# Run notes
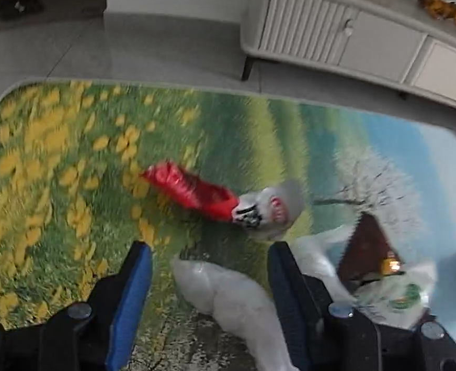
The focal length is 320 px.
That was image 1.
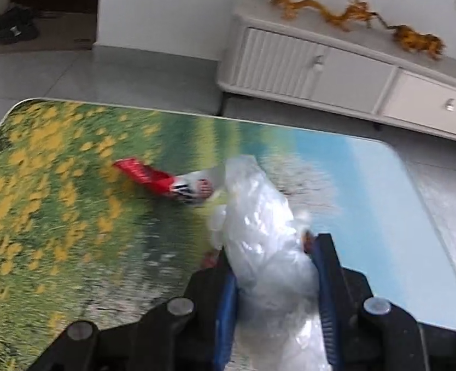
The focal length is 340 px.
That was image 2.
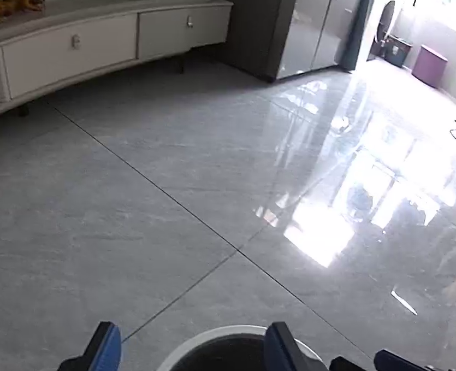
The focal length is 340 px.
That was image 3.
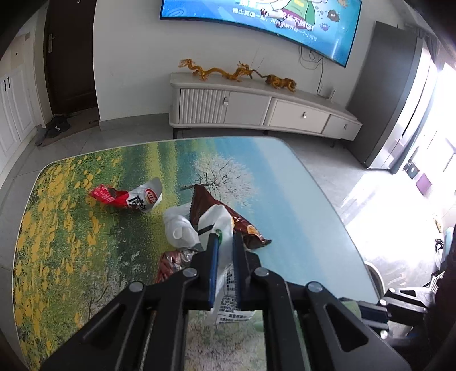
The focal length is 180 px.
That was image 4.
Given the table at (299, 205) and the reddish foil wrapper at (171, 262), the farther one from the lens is the table.
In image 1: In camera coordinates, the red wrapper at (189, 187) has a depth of 22.7 cm.
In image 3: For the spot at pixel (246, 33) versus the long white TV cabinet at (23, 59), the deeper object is the spot at pixel (246, 33).
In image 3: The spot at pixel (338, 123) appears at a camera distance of 152.9 cm.
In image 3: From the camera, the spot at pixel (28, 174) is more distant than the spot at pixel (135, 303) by 23.3 cm.
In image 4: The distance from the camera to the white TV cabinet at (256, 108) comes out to 103.5 cm.
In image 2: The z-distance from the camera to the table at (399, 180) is 42.6 cm.
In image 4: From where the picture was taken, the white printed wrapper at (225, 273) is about 10.8 cm away.
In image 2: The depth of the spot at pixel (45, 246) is 27.7 cm.
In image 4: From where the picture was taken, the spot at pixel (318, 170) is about 117.0 cm away.
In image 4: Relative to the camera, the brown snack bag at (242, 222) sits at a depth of 19.0 cm.
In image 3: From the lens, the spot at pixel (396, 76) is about 271.0 cm away.
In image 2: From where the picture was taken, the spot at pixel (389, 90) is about 114.7 cm away.
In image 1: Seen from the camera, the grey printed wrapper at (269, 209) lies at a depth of 21.7 cm.
